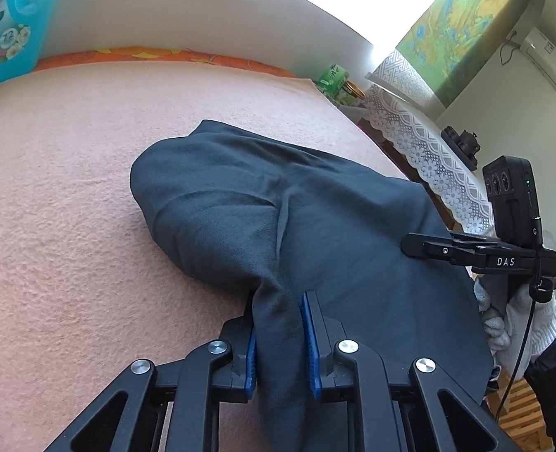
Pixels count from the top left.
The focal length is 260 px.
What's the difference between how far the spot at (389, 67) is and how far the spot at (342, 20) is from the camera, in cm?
about 22.4 cm
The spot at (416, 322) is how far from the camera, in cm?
about 15.0 cm
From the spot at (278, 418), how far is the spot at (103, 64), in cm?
about 40.8 cm
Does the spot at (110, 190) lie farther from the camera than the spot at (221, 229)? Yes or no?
yes
